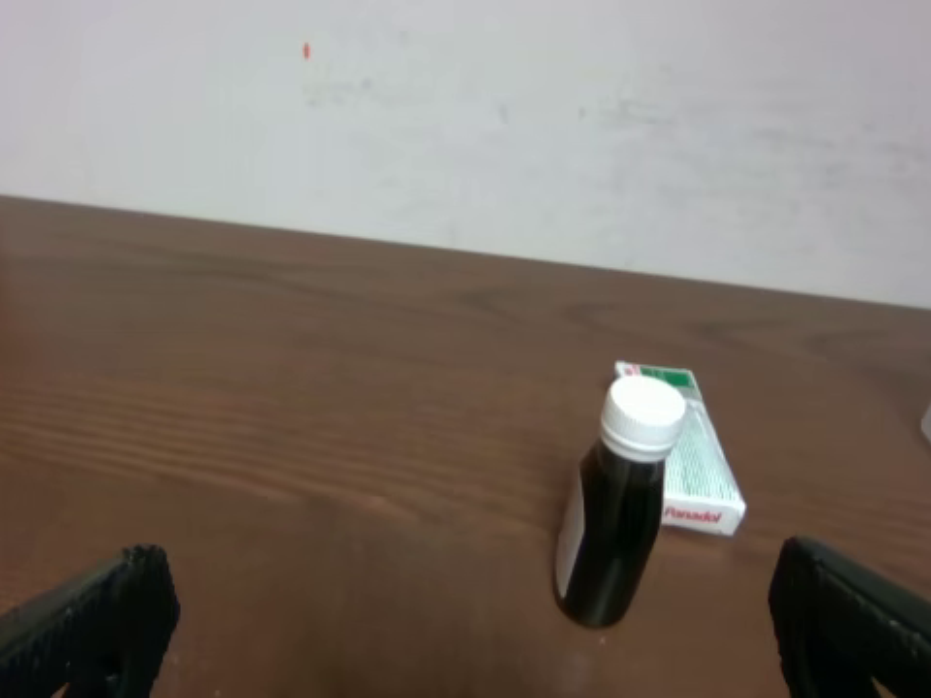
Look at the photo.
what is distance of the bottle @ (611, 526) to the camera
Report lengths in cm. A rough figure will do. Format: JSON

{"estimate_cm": 25}

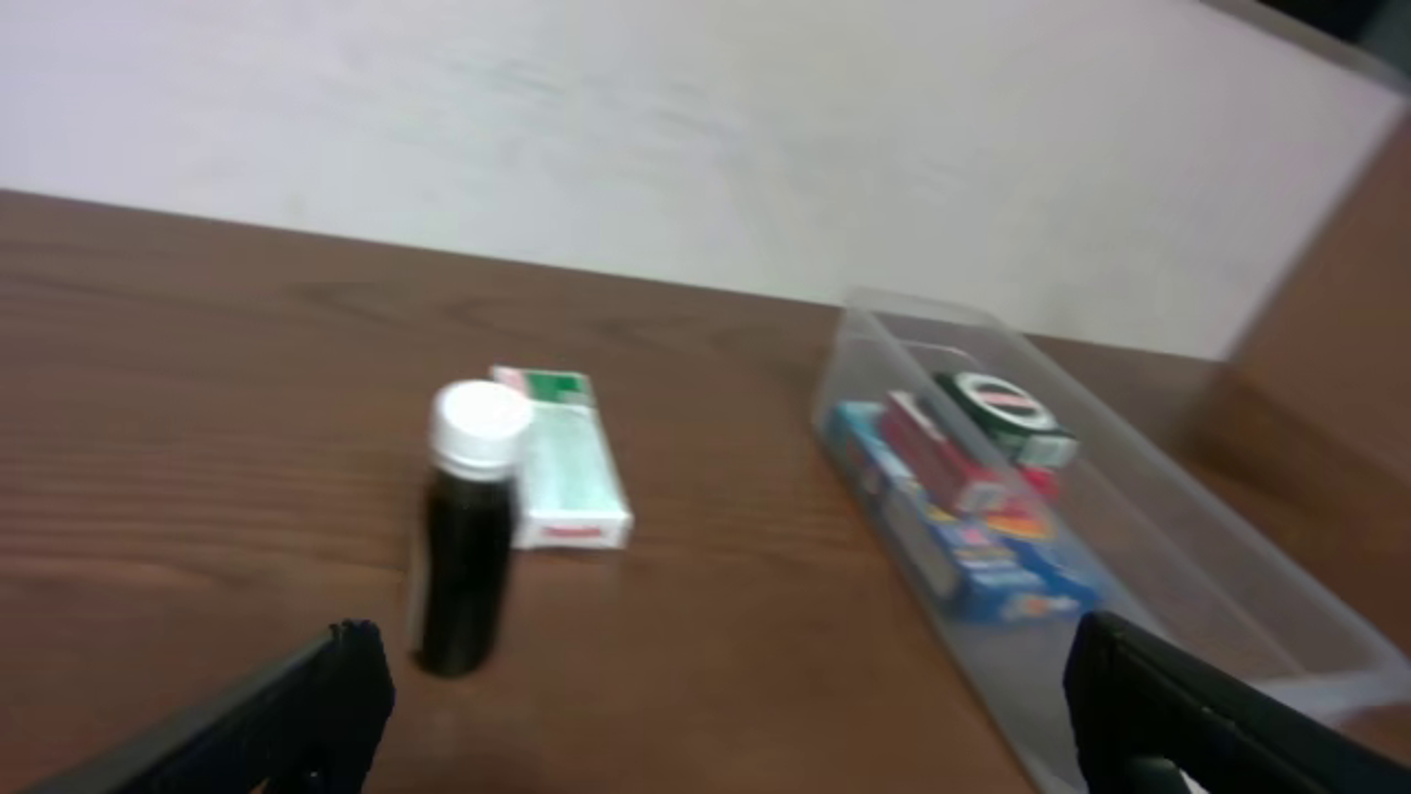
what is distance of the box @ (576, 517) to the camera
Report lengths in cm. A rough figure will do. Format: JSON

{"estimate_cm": 33}

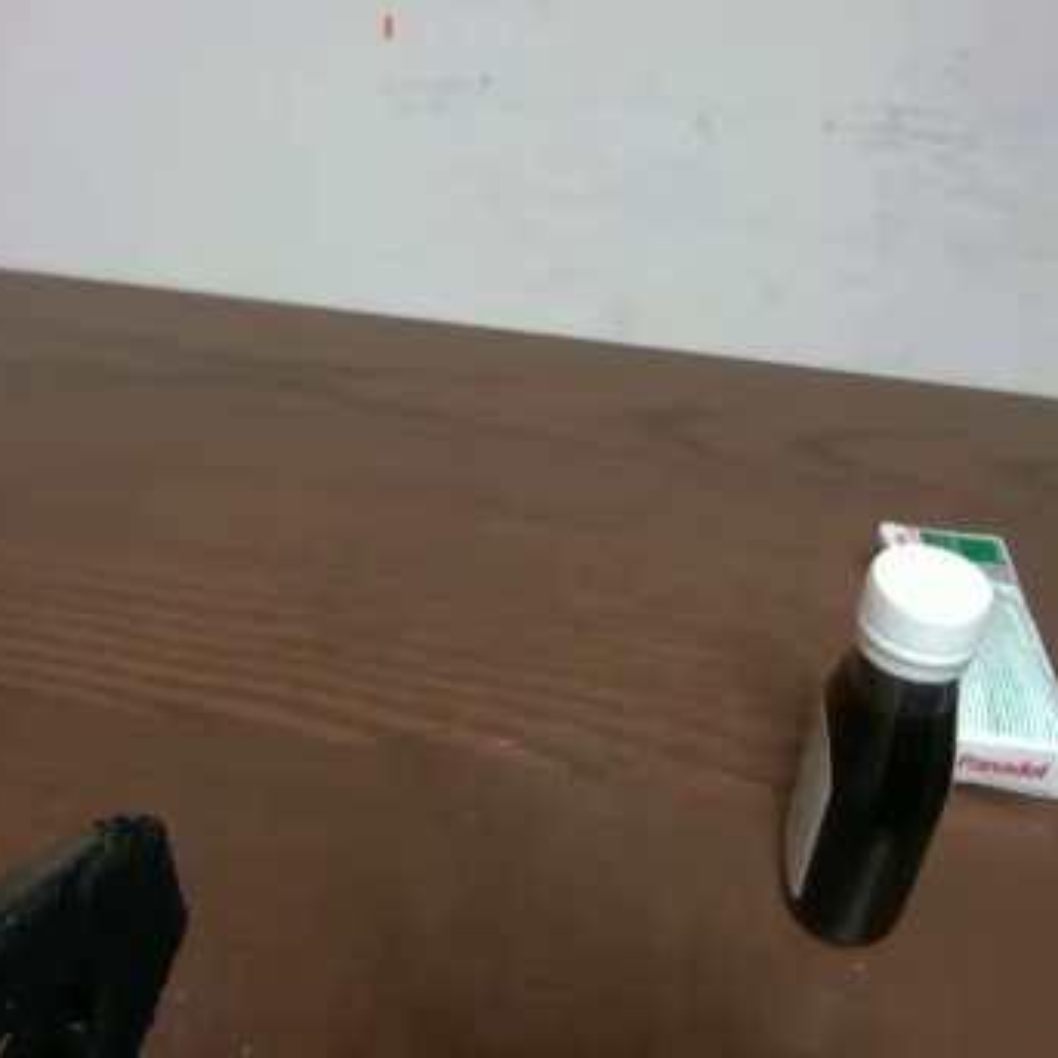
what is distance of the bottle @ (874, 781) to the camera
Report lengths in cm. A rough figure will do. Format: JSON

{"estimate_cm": 25}

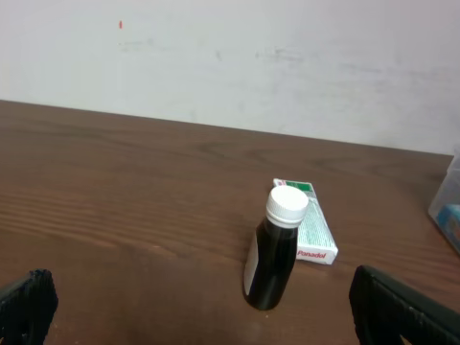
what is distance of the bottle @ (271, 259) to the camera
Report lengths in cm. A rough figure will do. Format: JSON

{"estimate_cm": 25}

